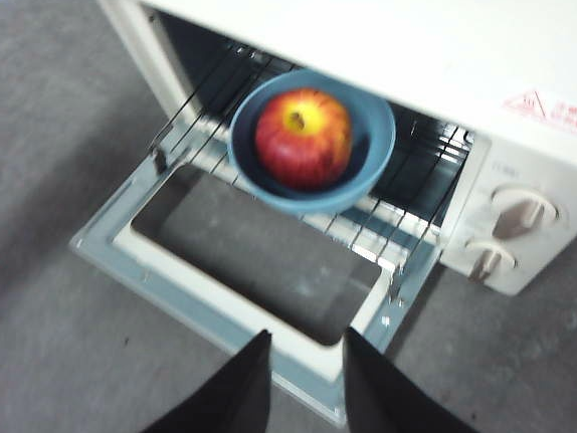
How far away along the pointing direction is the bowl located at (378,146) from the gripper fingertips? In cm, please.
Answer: 21.7 cm
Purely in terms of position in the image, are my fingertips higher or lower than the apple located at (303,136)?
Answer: lower
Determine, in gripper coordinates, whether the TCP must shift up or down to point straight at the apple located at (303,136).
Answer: up
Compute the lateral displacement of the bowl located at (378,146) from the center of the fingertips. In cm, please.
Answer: 5.1 cm to the right
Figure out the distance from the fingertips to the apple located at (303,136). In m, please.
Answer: 0.206 m
